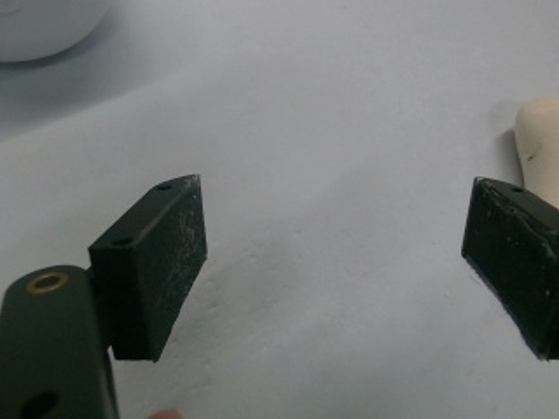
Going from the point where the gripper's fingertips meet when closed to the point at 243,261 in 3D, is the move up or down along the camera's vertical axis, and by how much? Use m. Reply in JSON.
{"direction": "down", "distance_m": 0.023}

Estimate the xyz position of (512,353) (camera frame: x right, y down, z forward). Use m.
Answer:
(0.088, 0.054, 0.134)

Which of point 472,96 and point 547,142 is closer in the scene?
point 547,142

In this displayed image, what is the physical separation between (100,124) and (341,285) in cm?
11.4

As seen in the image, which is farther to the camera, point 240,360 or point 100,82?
point 100,82

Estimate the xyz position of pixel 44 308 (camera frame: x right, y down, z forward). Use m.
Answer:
(-0.039, 0.016, 0.066)

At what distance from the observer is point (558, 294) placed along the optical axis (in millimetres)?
68

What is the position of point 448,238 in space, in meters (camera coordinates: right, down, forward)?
(0.070, 0.012, 0.151)

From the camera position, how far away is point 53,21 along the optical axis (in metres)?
0.139

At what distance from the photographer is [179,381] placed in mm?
121

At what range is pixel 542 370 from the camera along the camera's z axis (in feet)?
0.436

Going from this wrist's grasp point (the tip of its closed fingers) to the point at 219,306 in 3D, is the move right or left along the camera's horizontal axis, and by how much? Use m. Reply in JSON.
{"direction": "left", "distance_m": 0.034}

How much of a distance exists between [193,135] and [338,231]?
7.1 cm

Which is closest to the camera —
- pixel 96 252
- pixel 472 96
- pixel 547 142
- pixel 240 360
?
pixel 96 252

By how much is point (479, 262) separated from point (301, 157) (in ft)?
0.279

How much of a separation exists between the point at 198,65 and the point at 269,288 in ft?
0.348

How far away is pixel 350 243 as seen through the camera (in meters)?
0.146

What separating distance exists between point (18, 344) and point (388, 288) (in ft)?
0.374

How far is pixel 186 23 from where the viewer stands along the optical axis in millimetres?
184

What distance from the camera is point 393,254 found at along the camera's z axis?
0.479 feet

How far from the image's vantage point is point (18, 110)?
0.156 m

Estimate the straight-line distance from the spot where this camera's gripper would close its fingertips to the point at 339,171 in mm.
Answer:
54

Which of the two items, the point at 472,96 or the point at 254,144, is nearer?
the point at 254,144

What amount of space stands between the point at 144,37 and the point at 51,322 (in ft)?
0.497

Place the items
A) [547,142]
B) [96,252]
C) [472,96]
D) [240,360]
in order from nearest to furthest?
[96,252] < [240,360] < [547,142] < [472,96]

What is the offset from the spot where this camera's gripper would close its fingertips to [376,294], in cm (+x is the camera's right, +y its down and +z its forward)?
(2.2, 3.6, 3.2)

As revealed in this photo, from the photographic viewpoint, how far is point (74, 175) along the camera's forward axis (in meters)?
0.146
